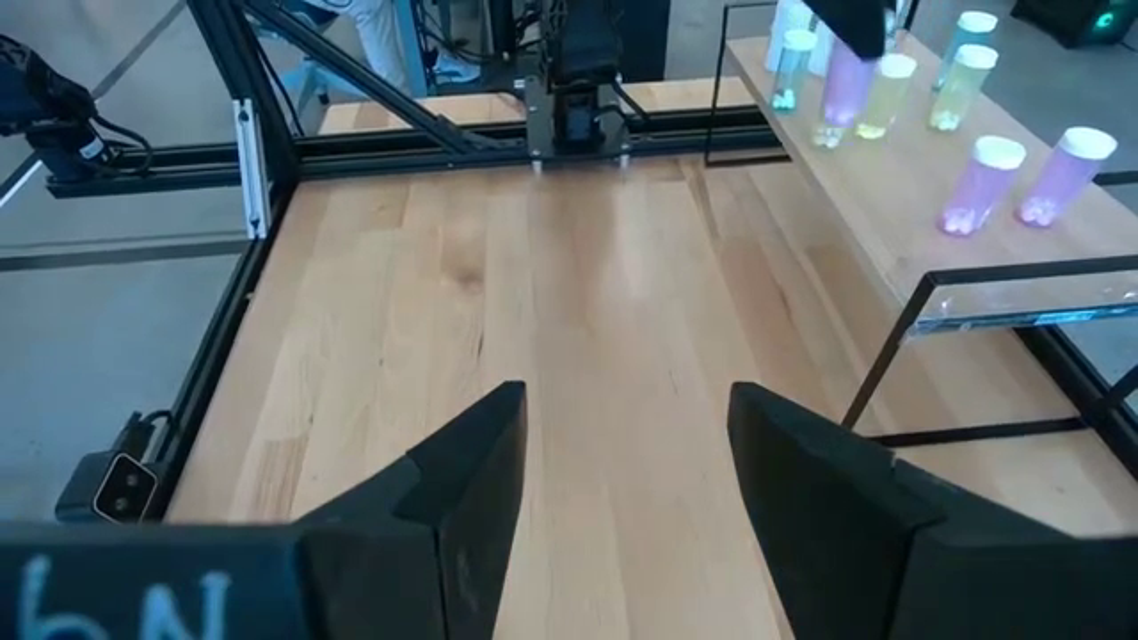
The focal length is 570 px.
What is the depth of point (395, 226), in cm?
64.5
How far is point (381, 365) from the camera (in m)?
0.512
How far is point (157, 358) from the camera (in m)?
1.636
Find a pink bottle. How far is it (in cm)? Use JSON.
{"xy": [985, 180], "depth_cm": 35.2}
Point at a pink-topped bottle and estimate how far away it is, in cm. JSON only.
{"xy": [1085, 148], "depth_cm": 34.5}
